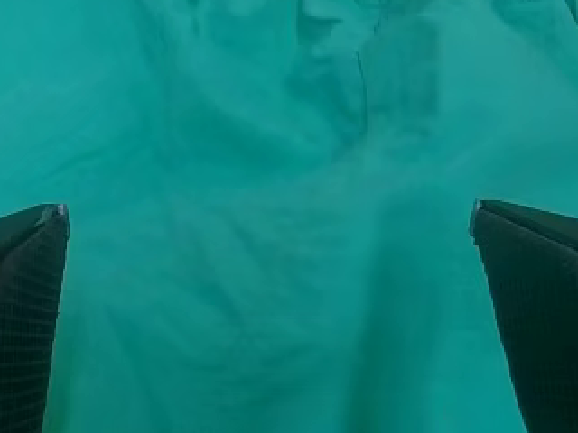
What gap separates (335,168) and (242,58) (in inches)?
2.49

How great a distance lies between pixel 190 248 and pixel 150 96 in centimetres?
5.7

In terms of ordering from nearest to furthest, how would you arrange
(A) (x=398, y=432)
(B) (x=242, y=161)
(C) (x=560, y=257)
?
(C) (x=560, y=257) < (A) (x=398, y=432) < (B) (x=242, y=161)

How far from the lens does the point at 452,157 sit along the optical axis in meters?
0.16

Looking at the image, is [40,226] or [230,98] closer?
[40,226]

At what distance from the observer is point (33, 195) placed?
7.51 inches

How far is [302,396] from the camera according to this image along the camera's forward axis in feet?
0.49

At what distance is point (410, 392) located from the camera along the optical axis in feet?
0.48

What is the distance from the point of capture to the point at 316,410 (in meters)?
0.15

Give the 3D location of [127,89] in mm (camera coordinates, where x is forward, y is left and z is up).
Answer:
(209, 49, 38)

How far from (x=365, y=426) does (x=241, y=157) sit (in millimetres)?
84

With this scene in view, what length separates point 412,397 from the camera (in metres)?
0.15

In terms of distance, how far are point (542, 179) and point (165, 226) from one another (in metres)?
0.09

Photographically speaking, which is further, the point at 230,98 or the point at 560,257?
the point at 230,98

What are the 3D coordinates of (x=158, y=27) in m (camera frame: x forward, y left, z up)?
(0.215, 0.041, 0.059)

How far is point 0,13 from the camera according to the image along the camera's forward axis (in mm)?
224

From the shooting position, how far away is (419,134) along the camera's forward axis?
0.551 ft

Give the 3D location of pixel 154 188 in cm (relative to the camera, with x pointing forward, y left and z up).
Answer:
(19.3, 3.7, 0.8)

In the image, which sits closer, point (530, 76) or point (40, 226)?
point (40, 226)

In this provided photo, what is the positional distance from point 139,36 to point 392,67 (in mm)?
80

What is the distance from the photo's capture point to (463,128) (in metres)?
0.17

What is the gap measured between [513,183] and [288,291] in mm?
56

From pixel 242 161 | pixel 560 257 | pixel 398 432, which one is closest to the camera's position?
pixel 560 257
